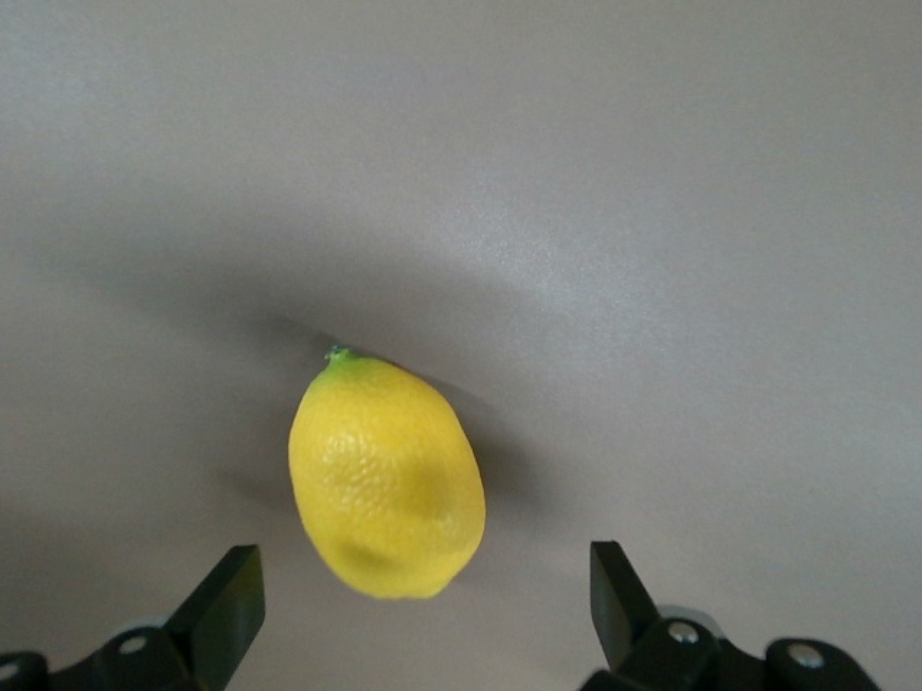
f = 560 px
- tool tip to the lemon along axis: 0.015 metres
- the lemon left/right of gripper: left
- wrist frame vert delta from the tool axis to the lemon: 0.018 metres up
